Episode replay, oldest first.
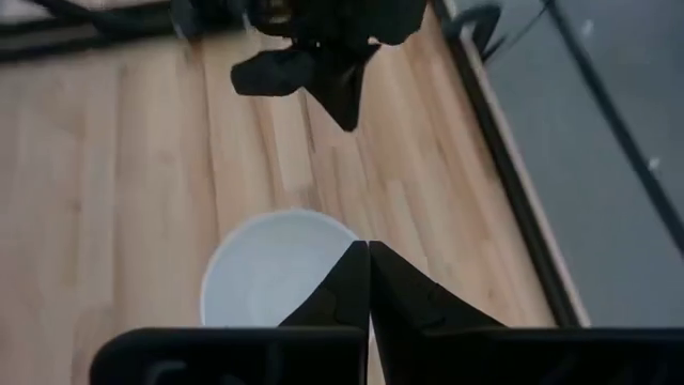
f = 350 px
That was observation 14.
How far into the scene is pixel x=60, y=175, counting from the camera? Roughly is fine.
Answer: Approximately 0.48 metres
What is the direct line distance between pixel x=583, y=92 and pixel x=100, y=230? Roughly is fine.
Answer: Approximately 1.96 metres
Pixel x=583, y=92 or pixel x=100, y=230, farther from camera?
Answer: Pixel x=583, y=92
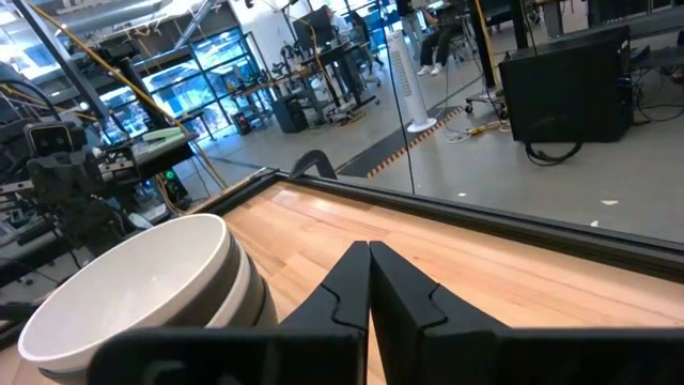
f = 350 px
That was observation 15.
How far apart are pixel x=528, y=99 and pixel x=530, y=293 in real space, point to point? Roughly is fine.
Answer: Approximately 2.17 metres
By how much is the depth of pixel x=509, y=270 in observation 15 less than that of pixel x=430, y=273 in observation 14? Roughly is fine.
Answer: 0.12 metres
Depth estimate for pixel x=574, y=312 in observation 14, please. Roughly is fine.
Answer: Approximately 0.41 metres
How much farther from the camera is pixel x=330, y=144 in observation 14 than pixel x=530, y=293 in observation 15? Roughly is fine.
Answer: 0.22 metres
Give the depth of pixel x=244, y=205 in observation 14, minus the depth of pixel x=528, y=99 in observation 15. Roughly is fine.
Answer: -1.62 metres
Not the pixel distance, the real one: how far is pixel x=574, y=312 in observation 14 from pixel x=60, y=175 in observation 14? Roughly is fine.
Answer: Approximately 0.70 metres
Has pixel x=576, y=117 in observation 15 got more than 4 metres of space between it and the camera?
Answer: No
